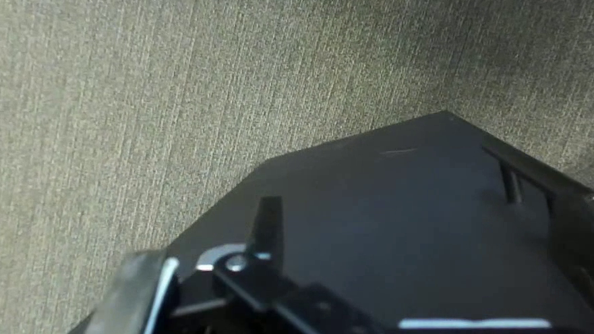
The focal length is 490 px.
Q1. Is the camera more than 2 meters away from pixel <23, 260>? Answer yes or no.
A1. No.

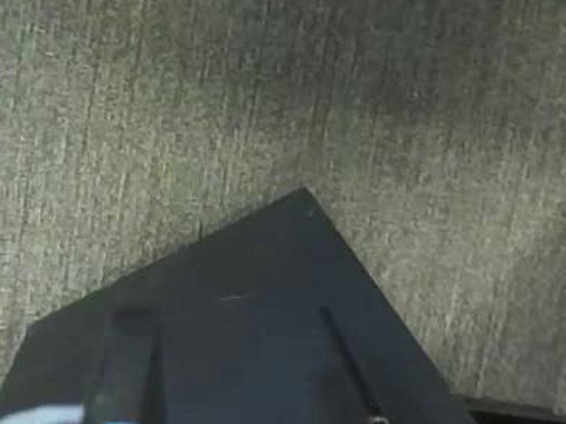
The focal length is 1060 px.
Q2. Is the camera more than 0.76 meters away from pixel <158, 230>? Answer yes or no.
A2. Yes.

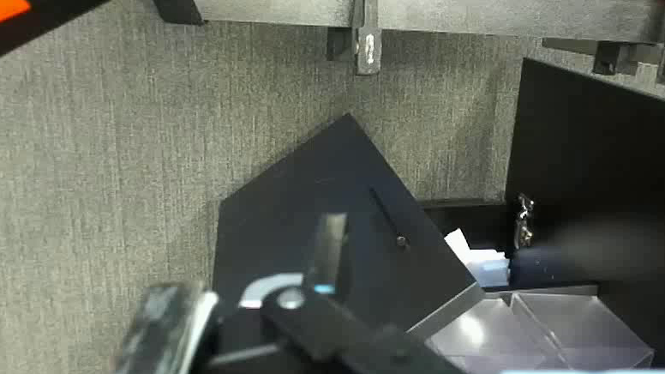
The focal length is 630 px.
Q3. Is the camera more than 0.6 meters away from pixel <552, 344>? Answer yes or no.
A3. Yes.

